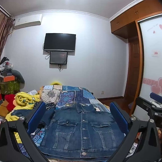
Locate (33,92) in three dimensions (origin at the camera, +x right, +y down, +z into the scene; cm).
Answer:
(-78.3, 19.3, 107.9)

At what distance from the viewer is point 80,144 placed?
24.7cm

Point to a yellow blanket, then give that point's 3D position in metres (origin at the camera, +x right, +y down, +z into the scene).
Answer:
(26, 101), at (-0.524, 0.198, 0.587)

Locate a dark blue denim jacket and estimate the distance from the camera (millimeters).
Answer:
(81, 129), 382 millimeters

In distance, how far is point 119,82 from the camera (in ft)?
7.42

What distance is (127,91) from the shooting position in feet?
7.04

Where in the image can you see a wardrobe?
[157, 62]

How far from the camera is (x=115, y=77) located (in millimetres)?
2179

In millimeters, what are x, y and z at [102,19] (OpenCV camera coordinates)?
(683, -1871, 1726)

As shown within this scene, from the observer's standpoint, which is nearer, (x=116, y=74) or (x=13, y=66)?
(x=13, y=66)

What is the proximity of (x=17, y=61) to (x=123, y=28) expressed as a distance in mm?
2846

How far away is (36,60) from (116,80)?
2.32 meters

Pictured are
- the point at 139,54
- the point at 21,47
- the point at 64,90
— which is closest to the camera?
the point at 64,90

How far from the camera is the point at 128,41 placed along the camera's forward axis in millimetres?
1967

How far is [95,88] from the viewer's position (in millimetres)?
2080

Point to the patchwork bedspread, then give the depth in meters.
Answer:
[72, 96], 0.914 meters

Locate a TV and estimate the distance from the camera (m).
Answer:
(59, 42), 1.554 m

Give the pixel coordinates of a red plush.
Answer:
(10, 101)

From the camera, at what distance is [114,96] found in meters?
2.33

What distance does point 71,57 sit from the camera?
176.3 centimetres

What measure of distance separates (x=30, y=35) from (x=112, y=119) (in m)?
2.28

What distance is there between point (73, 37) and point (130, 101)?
241.5cm

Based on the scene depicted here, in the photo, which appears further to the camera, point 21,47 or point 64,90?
point 21,47
